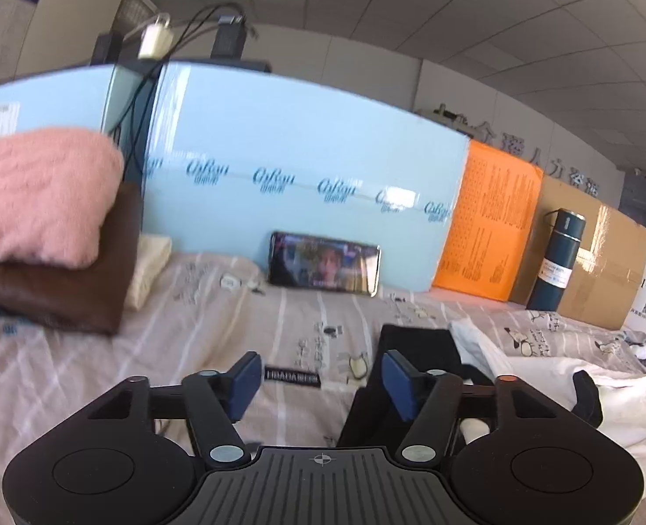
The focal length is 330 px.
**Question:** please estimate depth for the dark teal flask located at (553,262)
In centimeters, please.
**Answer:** Maybe 50.0 centimeters.

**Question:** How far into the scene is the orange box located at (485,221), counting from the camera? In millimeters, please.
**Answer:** About 553 millimeters from the camera.

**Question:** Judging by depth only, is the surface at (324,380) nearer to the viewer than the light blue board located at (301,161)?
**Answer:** Yep.

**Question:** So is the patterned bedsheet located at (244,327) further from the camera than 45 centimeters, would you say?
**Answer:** Nope.

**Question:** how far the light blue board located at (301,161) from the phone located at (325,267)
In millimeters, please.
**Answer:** Looks like 146 millimeters.

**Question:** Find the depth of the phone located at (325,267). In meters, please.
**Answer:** The camera is 0.446 meters from the phone located at (325,267).

